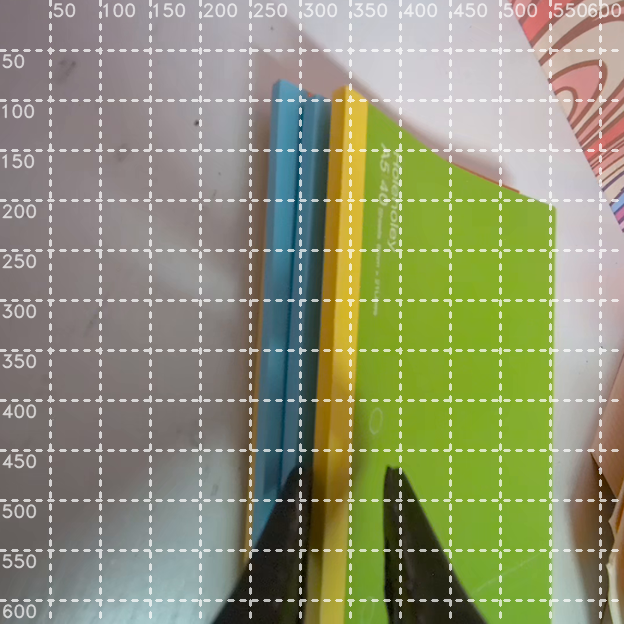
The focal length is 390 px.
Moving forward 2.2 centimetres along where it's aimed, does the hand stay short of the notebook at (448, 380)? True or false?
true

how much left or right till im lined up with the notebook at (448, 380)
3.5 centimetres right

